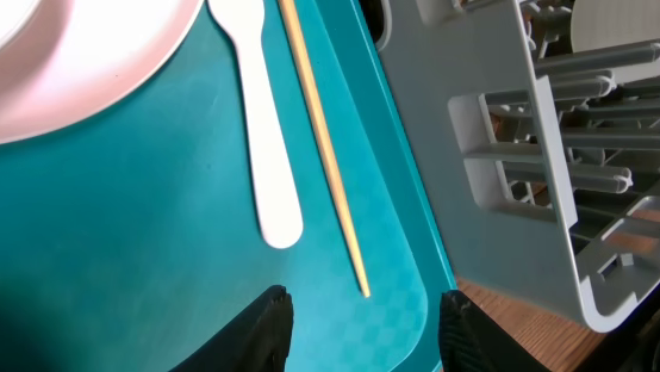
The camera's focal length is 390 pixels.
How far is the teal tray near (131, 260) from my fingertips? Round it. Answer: 13 centimeters
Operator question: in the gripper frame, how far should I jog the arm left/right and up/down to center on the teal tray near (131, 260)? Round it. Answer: 11 centimeters to the left, 4 centimeters down
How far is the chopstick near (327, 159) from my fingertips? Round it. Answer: 12 centimeters
